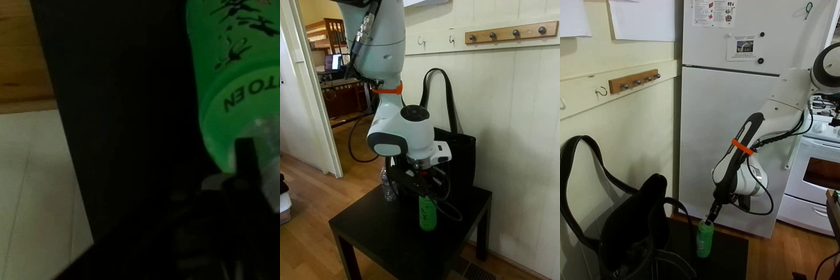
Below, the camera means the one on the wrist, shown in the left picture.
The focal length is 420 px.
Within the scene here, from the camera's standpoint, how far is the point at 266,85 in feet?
0.549

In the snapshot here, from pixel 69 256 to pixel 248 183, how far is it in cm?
52.5

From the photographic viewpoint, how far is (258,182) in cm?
12.9

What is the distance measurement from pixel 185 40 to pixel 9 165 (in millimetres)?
506

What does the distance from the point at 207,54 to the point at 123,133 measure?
0.643 ft

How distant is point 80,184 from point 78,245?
8.39 inches

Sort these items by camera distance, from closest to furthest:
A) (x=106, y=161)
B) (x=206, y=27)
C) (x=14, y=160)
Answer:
(x=206, y=27) < (x=106, y=161) < (x=14, y=160)

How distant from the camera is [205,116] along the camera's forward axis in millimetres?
187

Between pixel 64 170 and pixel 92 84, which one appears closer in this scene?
pixel 92 84

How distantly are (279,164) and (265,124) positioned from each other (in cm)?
2.0

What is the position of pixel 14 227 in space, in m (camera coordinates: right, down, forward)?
(-0.176, 0.125, 0.661)

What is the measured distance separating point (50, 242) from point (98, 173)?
24.8 centimetres

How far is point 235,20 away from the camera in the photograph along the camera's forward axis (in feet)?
0.688

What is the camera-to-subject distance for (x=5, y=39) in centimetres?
79.7

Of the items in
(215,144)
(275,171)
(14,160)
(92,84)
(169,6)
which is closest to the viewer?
(275,171)

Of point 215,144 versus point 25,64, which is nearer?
point 215,144

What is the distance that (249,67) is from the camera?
0.574ft

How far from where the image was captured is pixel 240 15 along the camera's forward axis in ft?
0.694

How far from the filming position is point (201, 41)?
22.6cm

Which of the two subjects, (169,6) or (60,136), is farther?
(60,136)

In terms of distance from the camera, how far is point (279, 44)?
0.596ft

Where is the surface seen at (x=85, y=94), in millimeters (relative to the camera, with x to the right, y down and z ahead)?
(-44, -38, 367)

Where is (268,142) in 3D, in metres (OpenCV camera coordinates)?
(0.049, 0.001, 0.157)
